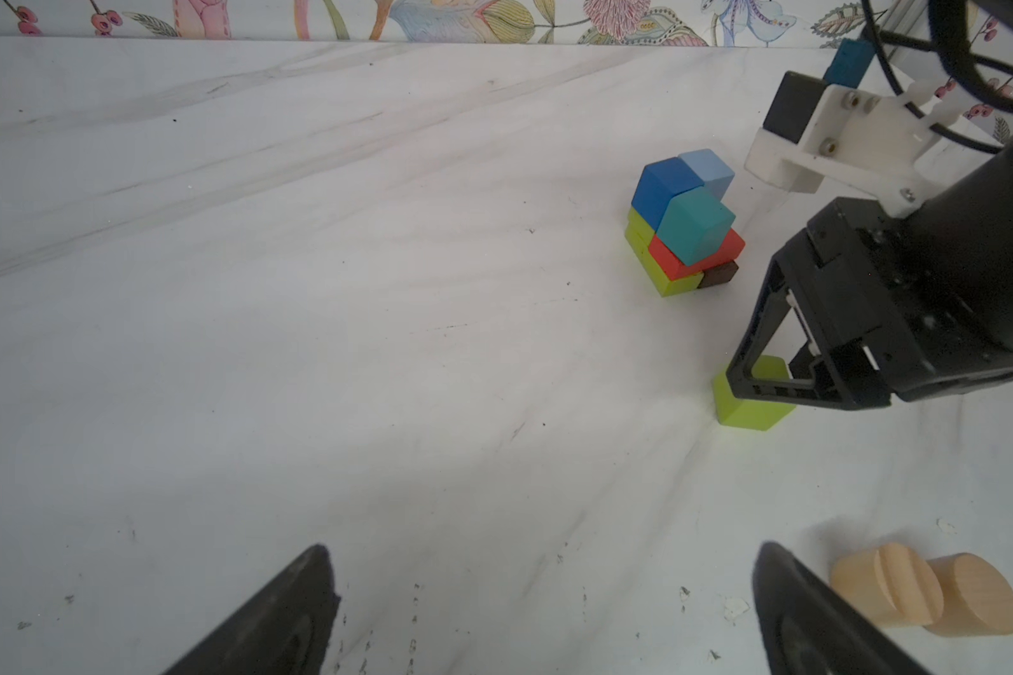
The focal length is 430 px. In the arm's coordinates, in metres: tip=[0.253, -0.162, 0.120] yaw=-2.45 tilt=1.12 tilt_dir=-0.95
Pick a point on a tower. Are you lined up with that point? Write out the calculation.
Tower: pixel (683, 220)
Spot straight below the gripper: (504, 623)
Error right in the picture ≈ 0.097 m
Error up in the picture ≈ 0.192 m
Picture right, in the arm's axes = (cos(yaw), sin(yaw)) = (cos(-2.45), sin(-2.45)) = (-0.770, -0.638)
Picture up, in the arm's axes = (-sin(yaw), cos(yaw)) = (0.638, -0.770)
Move = error right × picture right + error up × picture up = 0.097 × (-0.770, -0.638) + 0.192 × (0.638, -0.770) = (0.048, -0.210) m
New position = tip + move = (0.253, -0.162) + (0.048, -0.210) = (0.301, -0.372) m
Length of the move = √(0.048² + (-0.210)²) = 0.215 m
Lined up (within 0.02 m)? 0.215 ≥ 0.02, so no
